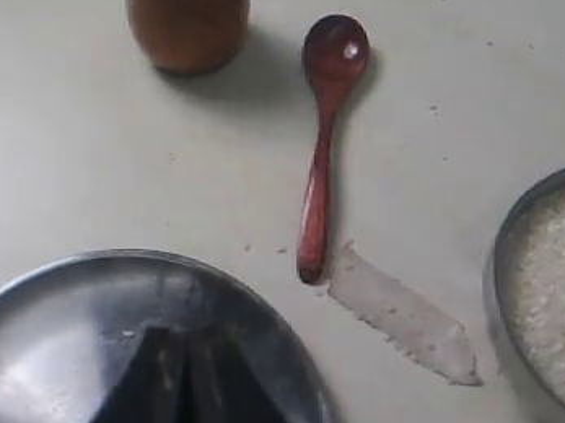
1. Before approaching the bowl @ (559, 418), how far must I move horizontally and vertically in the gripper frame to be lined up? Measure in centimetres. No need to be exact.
right: 15 cm, down: 14 cm
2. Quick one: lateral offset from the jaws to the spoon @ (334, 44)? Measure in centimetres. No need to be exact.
right: 9 cm
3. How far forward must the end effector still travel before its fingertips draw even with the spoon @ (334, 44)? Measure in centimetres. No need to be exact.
40 cm
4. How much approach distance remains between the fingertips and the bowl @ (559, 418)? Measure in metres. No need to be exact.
0.17 m
